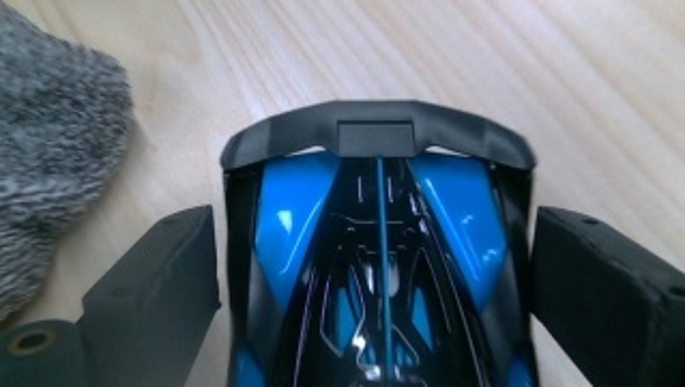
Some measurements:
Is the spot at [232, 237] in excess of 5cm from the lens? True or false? true
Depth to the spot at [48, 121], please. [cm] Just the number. 11.8
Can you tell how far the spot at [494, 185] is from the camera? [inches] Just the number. 3.7
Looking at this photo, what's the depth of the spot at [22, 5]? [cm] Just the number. 16.4
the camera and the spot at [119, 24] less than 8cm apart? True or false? false
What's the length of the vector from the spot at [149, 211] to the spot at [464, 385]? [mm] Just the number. 95
